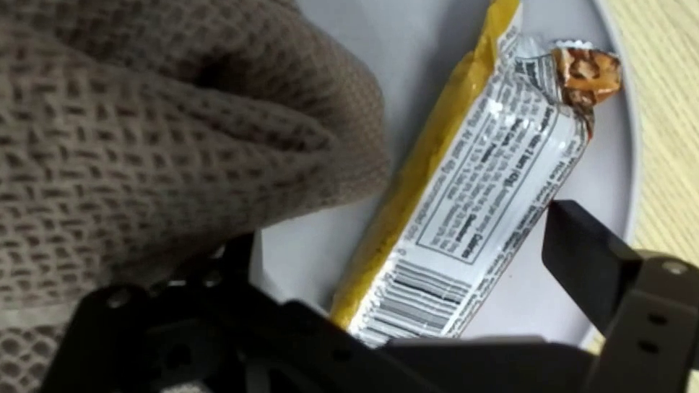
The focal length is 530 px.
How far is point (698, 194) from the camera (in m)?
0.188
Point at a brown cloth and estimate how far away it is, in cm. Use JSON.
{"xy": [105, 110], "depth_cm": 10.3}
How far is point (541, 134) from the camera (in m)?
0.141
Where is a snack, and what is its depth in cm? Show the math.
Location: (506, 133)
Edges: (411, 152), (536, 220)
Size in the image = sqrt((536 - 411)^2 + (220 - 152)^2) = 142 px
True size ≈ 4.0 cm
Distance from the camera = focal length * true size / size in the image = 530 * 4.0 / 142 = 14.9 cm
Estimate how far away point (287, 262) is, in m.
0.182
